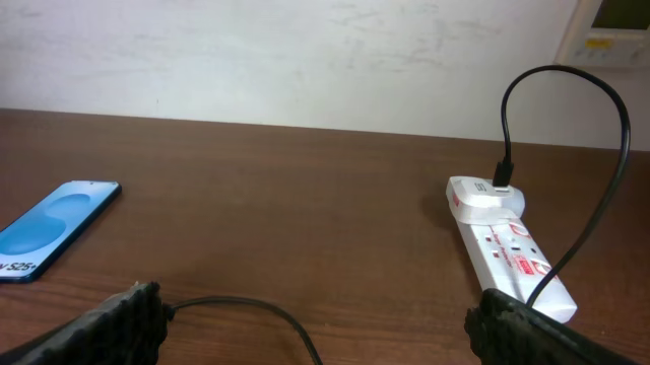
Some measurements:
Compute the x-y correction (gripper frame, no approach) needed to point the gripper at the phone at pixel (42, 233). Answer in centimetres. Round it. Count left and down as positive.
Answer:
(29, 12)
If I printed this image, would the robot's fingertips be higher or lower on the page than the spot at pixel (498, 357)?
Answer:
higher
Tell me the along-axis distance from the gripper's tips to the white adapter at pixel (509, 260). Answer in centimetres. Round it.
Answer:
18
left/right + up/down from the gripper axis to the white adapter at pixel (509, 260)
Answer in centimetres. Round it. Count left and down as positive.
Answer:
(-17, 12)
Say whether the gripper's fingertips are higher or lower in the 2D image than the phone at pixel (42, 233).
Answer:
lower
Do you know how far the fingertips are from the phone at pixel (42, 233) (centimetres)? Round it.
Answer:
38
